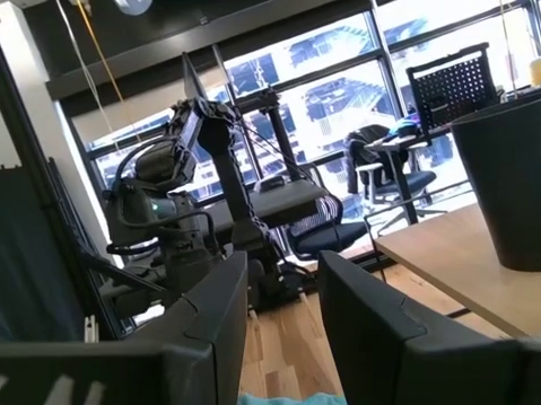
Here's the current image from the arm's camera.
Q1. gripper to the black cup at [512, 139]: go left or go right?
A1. Right

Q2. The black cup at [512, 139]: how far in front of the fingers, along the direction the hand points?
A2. Approx. 6.6 in

